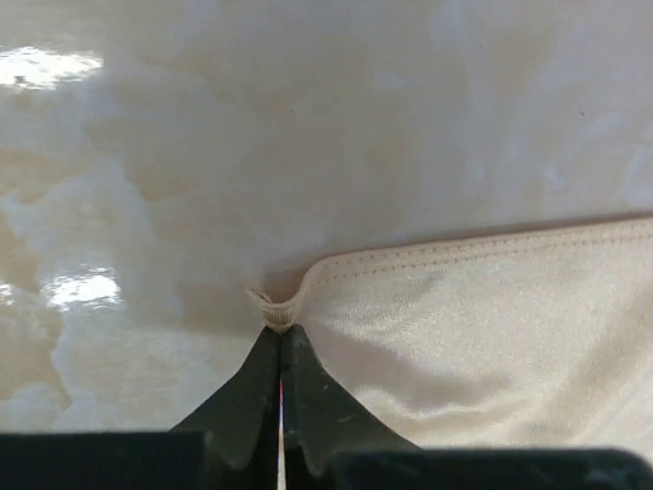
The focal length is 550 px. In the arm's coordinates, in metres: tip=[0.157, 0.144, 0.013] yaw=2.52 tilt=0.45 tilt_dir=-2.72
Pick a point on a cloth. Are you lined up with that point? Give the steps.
Cloth: pixel (615, 334)
Spot straight below the gripper: (280, 333)
Error right in the image ~ 0.111 m
Error up in the image ~ -0.015 m
Image right, in the arm's axes = (cos(yaw), sin(yaw)) = (cos(2.52), sin(2.52)) = (-0.813, 0.582)
Image up, in the arm's axes = (-sin(yaw), cos(yaw)) = (-0.582, -0.813)
Move = error right * image right + error up * image up = 0.111 * (-0.813, 0.582) + (-0.015) * (-0.582, -0.813) = (-0.082, 0.077) m
Goal = tip + move = (0.157, 0.144) + (-0.082, 0.077) = (0.075, 0.221) m
Length of the move = sqrt((-0.082)**2 + 0.077**2) = 0.112 m
Lined up (within 0.02 m)? 0.112 >= 0.02, so no
